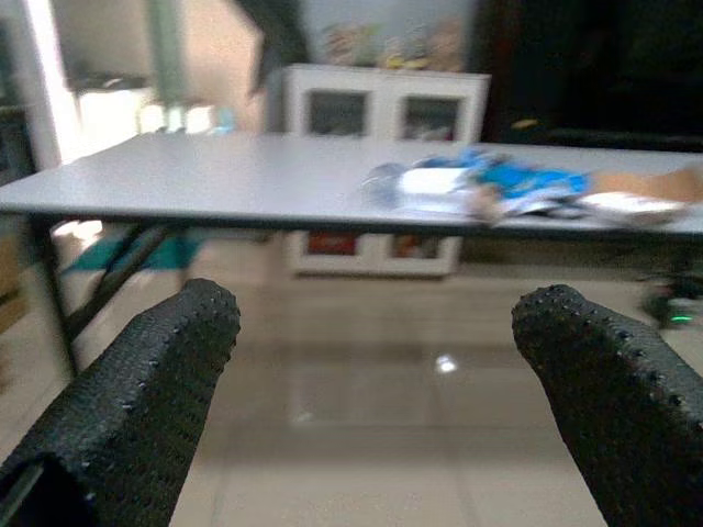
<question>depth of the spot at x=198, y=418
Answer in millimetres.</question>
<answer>about 82 millimeters</answer>
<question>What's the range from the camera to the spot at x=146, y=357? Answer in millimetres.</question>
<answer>about 67 millimeters</answer>
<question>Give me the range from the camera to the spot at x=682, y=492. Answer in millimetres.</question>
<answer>about 60 millimeters</answer>
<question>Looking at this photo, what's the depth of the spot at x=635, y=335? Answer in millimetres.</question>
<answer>about 73 millimeters</answer>
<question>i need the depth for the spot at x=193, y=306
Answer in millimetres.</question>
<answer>about 85 millimeters</answer>
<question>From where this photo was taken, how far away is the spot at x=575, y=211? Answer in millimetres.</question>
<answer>about 575 millimeters</answer>
